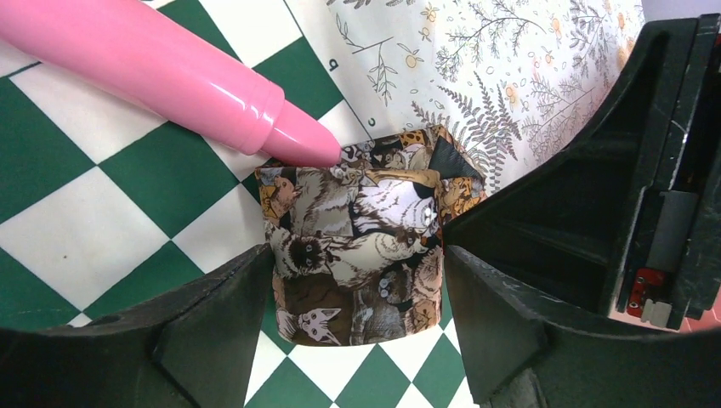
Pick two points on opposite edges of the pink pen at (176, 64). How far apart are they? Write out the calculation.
Real size ≈ 3.0 cm
Endpoints: (155, 111), (191, 33)
Apparent size = √((191 − 155)² + (111 − 33)²) = 86 px
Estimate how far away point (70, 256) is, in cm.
12.6
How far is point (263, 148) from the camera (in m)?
0.149
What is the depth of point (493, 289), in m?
0.096
